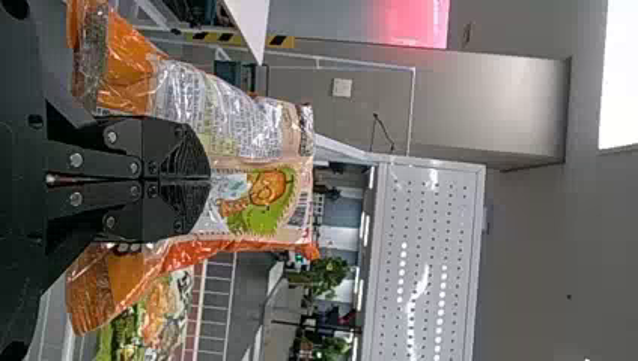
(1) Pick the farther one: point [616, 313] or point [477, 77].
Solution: point [477, 77]
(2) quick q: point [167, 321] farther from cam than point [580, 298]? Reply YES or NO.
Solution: NO.
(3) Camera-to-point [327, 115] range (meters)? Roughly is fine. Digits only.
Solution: 2.3
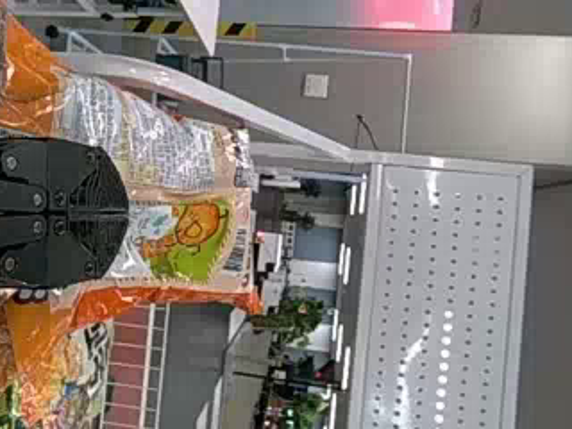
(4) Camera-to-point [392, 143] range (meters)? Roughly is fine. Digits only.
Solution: 2.1
